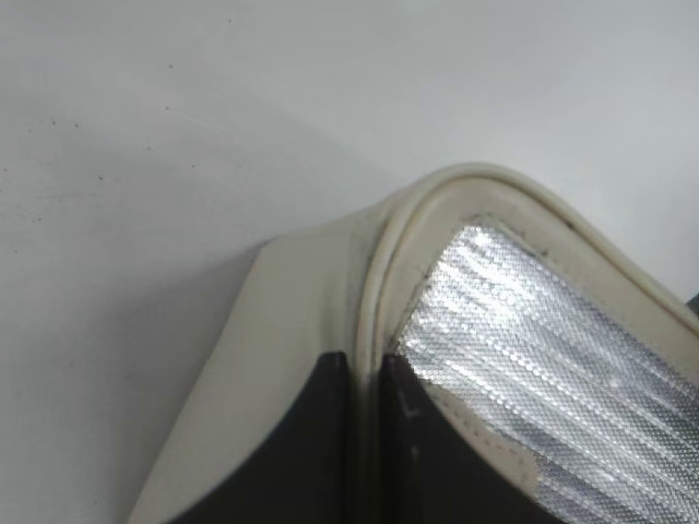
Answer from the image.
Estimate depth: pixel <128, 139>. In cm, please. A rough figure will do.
approx. 24 centimeters
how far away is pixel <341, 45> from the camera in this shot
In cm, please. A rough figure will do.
approx. 28 centimeters
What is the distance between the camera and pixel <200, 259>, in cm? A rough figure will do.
approx. 25 centimeters
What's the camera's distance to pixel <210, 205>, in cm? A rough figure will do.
approx. 25 centimeters
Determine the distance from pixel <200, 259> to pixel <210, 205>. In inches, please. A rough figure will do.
approx. 1 inch
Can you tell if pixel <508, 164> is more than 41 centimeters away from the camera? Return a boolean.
false
